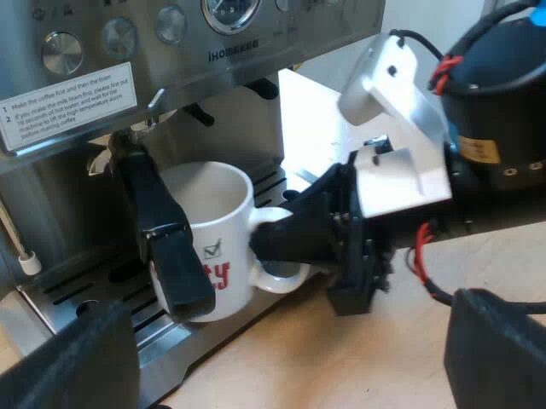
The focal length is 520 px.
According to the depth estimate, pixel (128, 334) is 0.113m from the camera.
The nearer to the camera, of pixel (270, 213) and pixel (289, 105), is pixel (270, 213).
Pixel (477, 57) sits 0.246m from the camera.
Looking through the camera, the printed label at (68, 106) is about 0.252m away.
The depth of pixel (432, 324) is 0.475m.
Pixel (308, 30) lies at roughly 0.349m from the camera.
